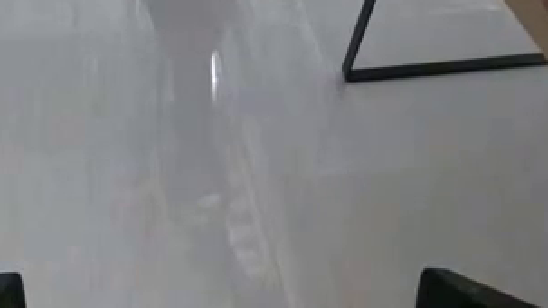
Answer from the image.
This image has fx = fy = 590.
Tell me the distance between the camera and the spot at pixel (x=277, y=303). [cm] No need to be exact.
Approx. 31 cm

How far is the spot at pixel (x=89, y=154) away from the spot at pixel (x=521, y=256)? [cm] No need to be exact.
Approx. 26 cm

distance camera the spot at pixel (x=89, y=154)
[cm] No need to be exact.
Approx. 36 cm

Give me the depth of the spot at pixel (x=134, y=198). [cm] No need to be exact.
Approx. 34 cm

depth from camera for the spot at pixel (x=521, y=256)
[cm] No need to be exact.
Approx. 35 cm

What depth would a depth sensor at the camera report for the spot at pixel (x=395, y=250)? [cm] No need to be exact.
Approx. 34 cm

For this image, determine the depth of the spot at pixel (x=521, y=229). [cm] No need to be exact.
Approx. 37 cm

